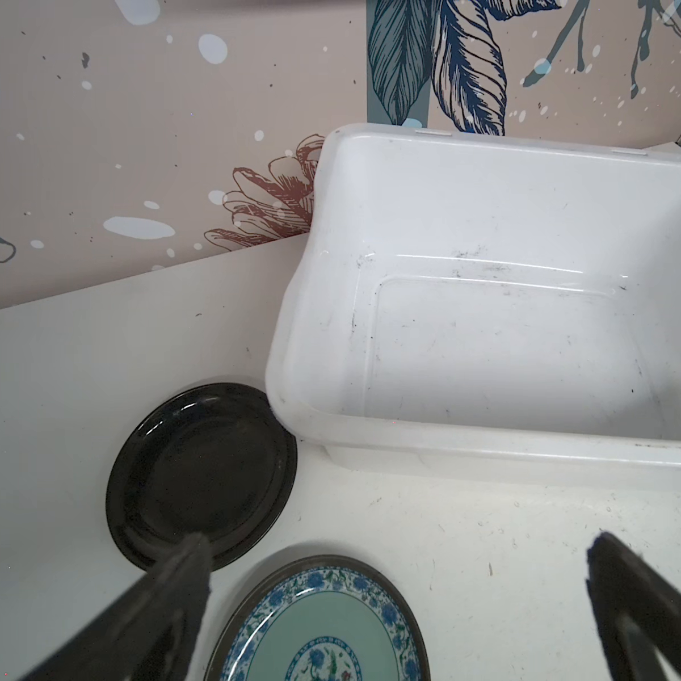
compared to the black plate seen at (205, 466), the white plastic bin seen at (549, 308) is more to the right in this shot.
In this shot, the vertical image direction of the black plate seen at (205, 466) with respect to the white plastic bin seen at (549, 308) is down.
